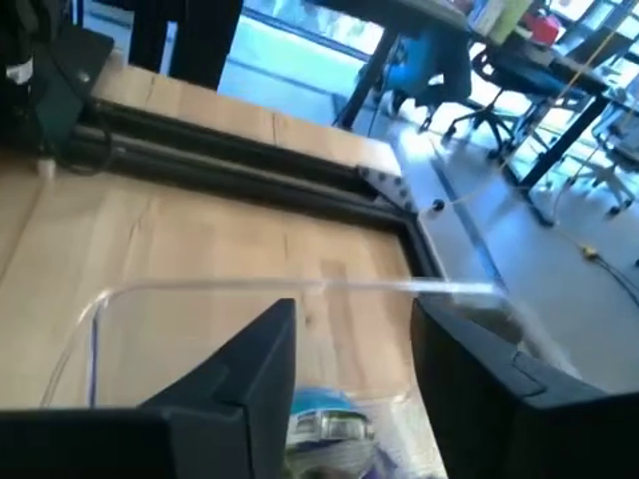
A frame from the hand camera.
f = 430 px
How far to go forward till I'm level with the blue-wrapped bar at x=332, y=425 (cm)? Roughly is fine. Write numbers in words. Nine centimetres.
For the fingers to point straight at the blue-wrapped bar at x=332, y=425, how much horizontal and vertical travel is needed (cm)? Roughly is fine. Write numbers in words. Left by zero centimetres, down by thirteen centimetres.
